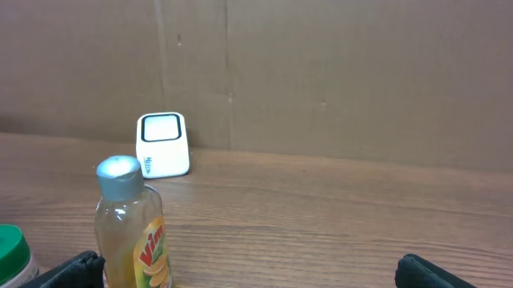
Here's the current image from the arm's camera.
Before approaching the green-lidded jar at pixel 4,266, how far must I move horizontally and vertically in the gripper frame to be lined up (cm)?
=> left 18.6, then down 8.8
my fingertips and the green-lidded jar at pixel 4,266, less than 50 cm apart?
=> Yep.
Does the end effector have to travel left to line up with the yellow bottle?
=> Yep.
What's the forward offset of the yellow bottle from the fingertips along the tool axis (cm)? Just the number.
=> 10.8
